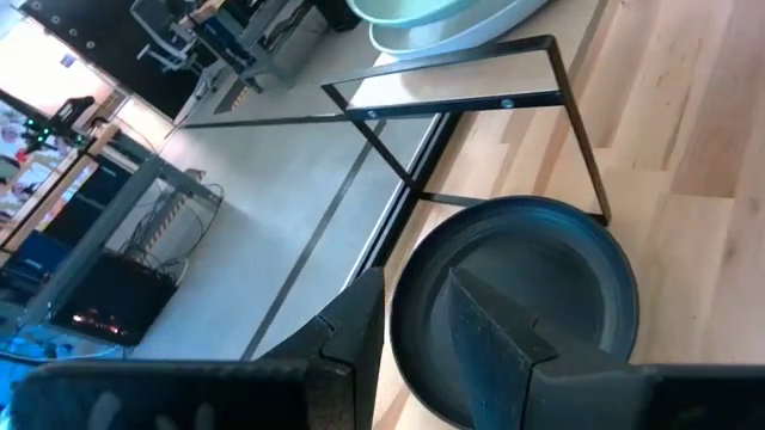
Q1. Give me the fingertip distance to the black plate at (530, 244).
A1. 256 millimeters

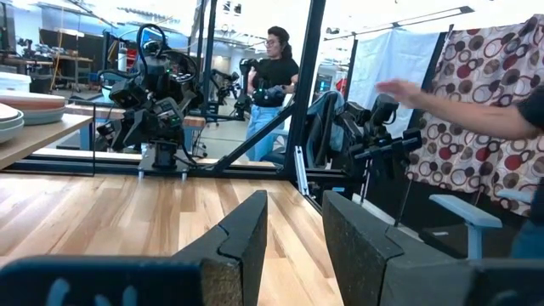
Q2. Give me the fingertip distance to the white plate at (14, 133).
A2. 436 millimeters

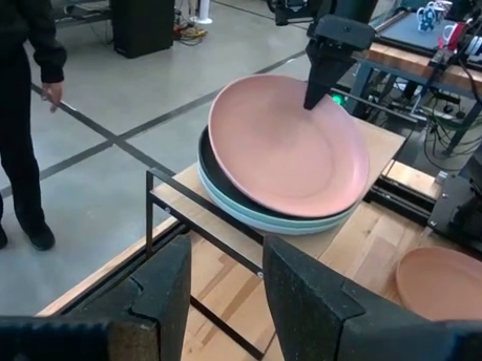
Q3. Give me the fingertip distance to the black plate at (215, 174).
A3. 268 millimeters

